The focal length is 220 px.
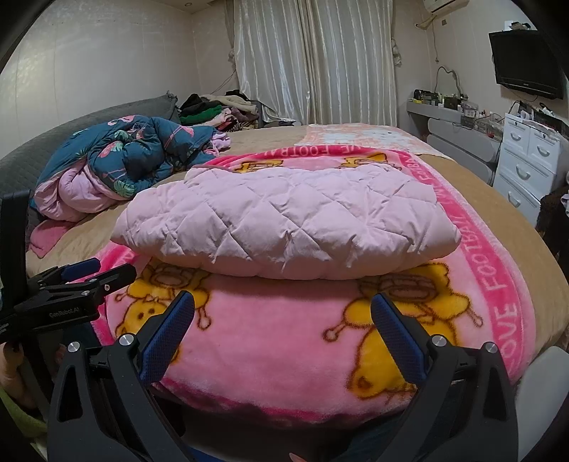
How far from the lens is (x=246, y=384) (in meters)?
0.21

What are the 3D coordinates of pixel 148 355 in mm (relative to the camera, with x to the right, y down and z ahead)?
(-54, 49, 65)

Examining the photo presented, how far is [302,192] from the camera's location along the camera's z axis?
31.7 centimetres

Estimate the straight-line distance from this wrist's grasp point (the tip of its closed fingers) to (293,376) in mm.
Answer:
150

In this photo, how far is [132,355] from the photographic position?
62mm

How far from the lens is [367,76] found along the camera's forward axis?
2.15 m

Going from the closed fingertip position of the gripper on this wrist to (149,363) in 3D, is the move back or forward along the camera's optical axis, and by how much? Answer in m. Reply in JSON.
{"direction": "back", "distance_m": 0.065}

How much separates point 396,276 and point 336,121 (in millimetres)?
2849

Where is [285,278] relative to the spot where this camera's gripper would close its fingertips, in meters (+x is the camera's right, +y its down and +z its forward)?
(0.002, 0.025, 0.163)

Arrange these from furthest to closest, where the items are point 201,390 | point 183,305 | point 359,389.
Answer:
point 201,390 > point 359,389 > point 183,305

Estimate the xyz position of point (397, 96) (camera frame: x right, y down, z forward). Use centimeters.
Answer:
(156.1, -186.3, 223.9)

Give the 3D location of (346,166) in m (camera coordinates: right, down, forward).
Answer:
(0.221, -0.231, 0.707)

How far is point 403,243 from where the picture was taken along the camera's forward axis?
0.748ft

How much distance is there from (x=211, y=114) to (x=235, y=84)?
0.93 m

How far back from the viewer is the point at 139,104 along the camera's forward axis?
150.8 centimetres

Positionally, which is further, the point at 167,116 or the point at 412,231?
the point at 167,116

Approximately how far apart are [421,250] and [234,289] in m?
0.26

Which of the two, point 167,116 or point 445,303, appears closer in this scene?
point 445,303

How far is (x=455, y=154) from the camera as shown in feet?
4.63

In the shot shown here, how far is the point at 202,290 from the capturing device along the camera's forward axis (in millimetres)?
314

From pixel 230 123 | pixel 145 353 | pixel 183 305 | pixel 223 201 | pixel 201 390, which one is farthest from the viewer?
pixel 230 123

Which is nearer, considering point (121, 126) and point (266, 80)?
point (121, 126)

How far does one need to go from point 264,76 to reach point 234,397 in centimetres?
318.6

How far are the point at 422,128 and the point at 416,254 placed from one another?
3154 mm

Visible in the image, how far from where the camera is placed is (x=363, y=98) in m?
2.35

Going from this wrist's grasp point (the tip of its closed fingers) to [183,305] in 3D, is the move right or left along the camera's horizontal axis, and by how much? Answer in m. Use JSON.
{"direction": "left", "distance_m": 0.055}

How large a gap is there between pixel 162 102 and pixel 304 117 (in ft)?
5.85
